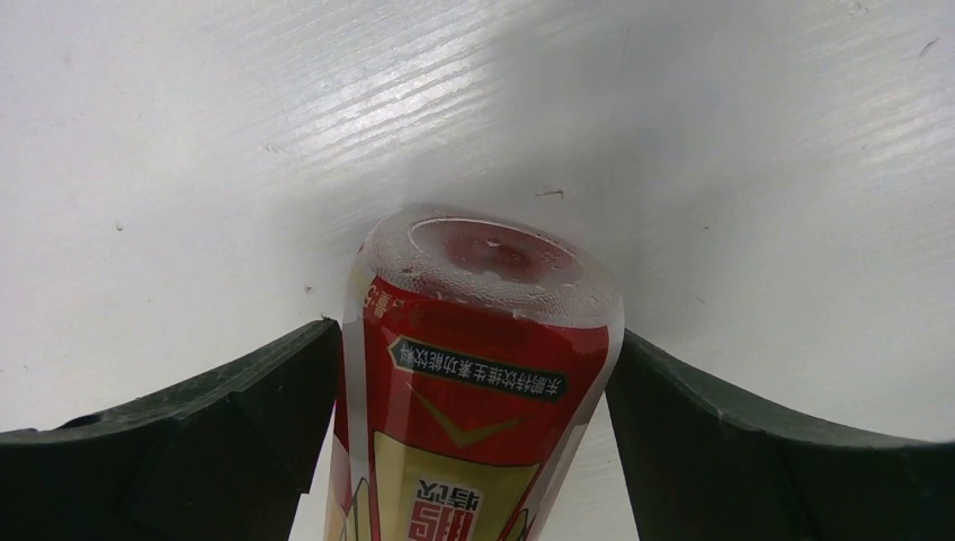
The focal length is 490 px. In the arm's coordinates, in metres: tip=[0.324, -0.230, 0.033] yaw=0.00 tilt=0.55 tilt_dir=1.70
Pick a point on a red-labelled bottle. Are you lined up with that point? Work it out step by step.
Red-labelled bottle: pixel (482, 329)
Going straight down, the gripper lands at: (468, 330)
Offset right in the picture ≈ 0.008 m
Offset up in the picture ≈ 0.021 m
Picture right, in the arm's axes = (cos(yaw), sin(yaw)) = (cos(0.00), sin(0.00)) = (1.000, 0.000)
Picture up, in the arm's axes = (-sin(yaw), cos(yaw)) = (0.000, 1.000)
Move = offset right * picture right + offset up * picture up = 0.008 * (1.000, 0.000) + 0.021 * (0.000, 1.000) = (0.008, 0.021) m
Goal = tip + move = (0.324, -0.230) + (0.008, 0.021) = (0.332, -0.209) m
Length of the move = sqrt(0.008^2 + 0.021^2) = 0.022 m
Lined up (within 0.02 m)? 0.022 >= 0.02, so no
